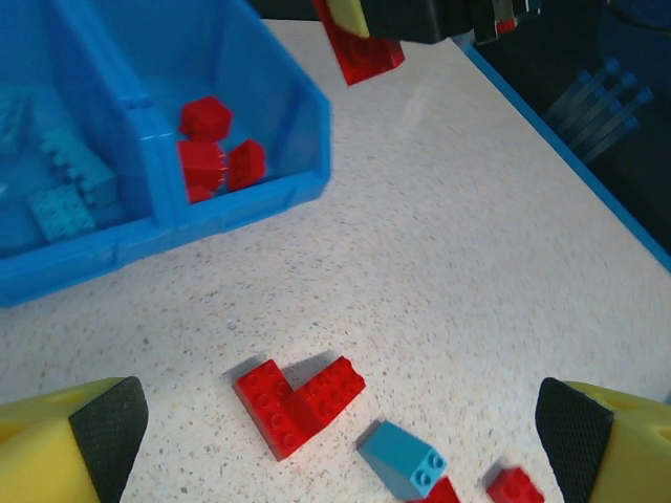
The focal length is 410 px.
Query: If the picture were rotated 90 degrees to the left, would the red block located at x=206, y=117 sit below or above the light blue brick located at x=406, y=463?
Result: below
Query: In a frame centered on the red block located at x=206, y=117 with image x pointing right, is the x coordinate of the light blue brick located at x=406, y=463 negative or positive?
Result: positive
